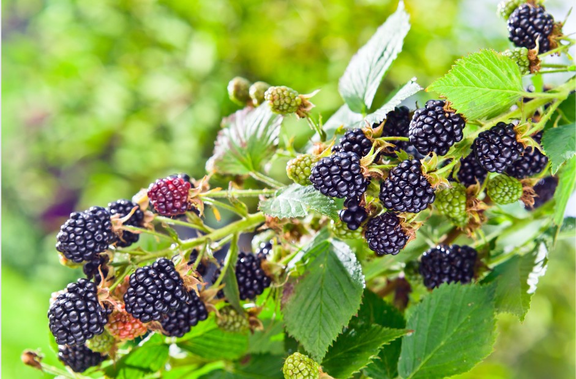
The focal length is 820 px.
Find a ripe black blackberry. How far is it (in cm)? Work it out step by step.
Pixel: (77, 314)
Opposite edges: (65, 344), (90, 281)
Size in the image = sqrt((90 - 65)**2 + (344 - 281)**2) = 68 px
Actual size ~ 2.6 cm
Depth = focal length * actual size / size in the image = 820 * 2.6 / 68 = 31.4 cm
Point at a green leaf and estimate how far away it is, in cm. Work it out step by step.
Pixel: (325, 297)
Opposite edges: (306, 351), (343, 243)
Size in the image = sqrt((343 - 306)**2 + (351 - 243)**2) = 114 px
Actual size ~ 4.6 cm
Depth = focal length * actual size / size in the image = 820 * 4.6 / 114 = 33.1 cm
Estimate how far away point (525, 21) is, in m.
0.338
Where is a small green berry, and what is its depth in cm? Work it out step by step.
Pixel: (504, 189)
Opposite edges: (486, 187), (521, 191)
Size in the image = sqrt((521 - 486)**2 + (191 - 187)**2) = 35 px
Actual size ~ 1.4 cm
Depth = focal length * actual size / size in the image = 820 * 1.4 / 35 = 32.8 cm
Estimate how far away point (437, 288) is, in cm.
35.2
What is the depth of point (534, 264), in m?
0.348
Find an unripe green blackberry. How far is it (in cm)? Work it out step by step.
Pixel: (453, 204)
Opposite edges: (448, 188), (460, 226)
Size in the image = sqrt((460 - 448)**2 + (226 - 188)**2) = 40 px
Actual size ~ 1.5 cm
Depth = focal length * actual size / size in the image = 820 * 1.5 / 40 = 30.8 cm
